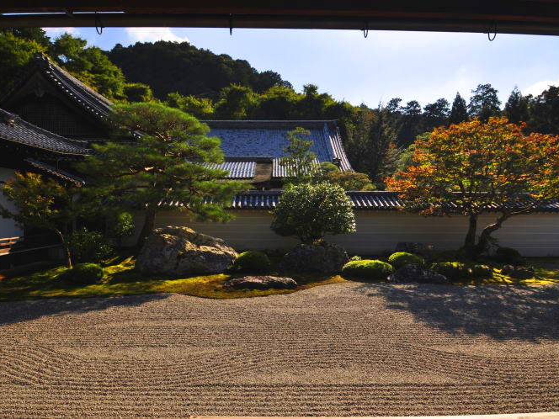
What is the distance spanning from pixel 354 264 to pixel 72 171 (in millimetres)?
11707

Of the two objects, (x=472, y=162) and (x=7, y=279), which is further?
(x=472, y=162)

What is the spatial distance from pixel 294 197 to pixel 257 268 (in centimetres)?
307

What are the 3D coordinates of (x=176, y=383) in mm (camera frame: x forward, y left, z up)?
(3865, 1272, -2144)

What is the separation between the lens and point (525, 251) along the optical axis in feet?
45.5

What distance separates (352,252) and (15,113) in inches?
641

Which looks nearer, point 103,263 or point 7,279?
point 7,279

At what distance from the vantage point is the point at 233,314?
21.0 ft

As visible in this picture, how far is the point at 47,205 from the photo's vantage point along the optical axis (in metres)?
8.61

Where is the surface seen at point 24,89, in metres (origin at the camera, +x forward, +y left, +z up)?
(13.71, 11.20, 5.27)

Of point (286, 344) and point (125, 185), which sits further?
point (125, 185)

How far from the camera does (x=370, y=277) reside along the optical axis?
9679 millimetres

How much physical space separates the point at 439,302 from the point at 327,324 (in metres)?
3.10

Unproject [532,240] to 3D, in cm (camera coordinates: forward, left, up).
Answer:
(1390, -1108, -135)

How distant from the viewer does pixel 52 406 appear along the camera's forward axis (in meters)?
3.42

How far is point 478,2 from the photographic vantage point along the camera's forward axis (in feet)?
9.20

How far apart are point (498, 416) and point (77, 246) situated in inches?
431

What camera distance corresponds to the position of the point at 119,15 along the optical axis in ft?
9.61

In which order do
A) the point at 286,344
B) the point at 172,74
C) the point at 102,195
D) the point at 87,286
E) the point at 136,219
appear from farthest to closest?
the point at 172,74
the point at 136,219
the point at 102,195
the point at 87,286
the point at 286,344

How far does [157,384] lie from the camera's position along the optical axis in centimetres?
382

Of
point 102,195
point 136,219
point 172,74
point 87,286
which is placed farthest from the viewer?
point 172,74

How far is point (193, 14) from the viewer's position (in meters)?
3.02

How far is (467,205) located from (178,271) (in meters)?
10.3
